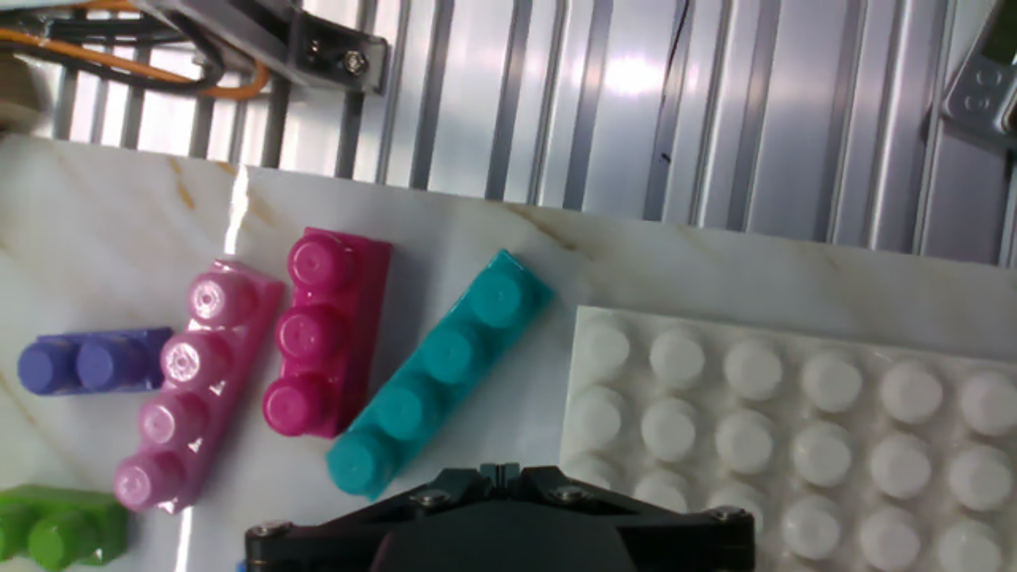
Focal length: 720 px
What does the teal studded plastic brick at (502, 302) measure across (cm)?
3.0 centimetres
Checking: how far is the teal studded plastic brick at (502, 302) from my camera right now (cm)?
30.1 centimetres
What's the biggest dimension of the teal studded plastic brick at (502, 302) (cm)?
12.3 centimetres
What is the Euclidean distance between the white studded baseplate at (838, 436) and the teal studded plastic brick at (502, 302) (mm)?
151 millimetres
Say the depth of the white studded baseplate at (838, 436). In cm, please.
30.2 centimetres
